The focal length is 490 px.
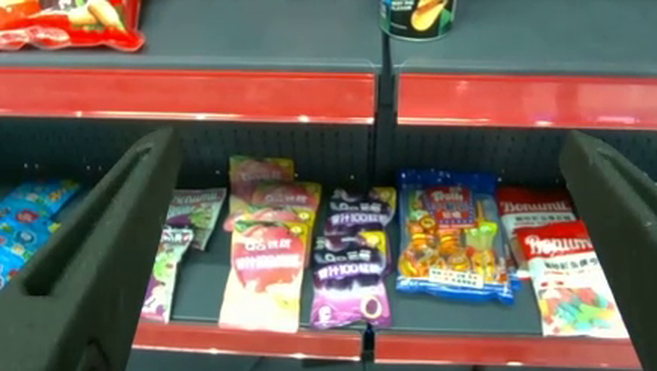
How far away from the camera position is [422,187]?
0.806m

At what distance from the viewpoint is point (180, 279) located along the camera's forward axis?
73.5 cm

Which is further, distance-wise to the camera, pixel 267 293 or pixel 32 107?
pixel 267 293

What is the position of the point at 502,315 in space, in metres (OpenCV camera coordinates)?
(0.244, 0.182, 0.685)

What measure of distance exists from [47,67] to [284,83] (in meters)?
0.201

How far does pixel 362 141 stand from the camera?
32.47 inches

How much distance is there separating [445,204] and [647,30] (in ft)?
1.331

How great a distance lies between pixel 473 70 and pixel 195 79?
8.74 inches

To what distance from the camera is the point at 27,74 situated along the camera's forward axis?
410 millimetres

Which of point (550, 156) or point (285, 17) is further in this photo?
point (550, 156)

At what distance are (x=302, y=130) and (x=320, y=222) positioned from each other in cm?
15.8

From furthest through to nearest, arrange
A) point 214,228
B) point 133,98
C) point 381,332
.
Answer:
point 214,228 > point 381,332 > point 133,98

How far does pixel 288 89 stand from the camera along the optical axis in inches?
15.48

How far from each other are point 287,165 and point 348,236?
177 millimetres

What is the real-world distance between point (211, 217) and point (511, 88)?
555mm

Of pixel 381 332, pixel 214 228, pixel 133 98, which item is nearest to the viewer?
pixel 133 98

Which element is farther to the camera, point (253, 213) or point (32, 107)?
point (253, 213)

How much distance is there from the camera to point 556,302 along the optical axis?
68.5 centimetres

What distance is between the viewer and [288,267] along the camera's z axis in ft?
2.346

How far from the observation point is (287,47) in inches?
16.23

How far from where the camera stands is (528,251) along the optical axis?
2.368 ft

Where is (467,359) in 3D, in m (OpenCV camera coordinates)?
(0.194, 0.241, 0.684)

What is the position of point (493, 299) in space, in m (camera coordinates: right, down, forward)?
(0.233, 0.160, 0.692)
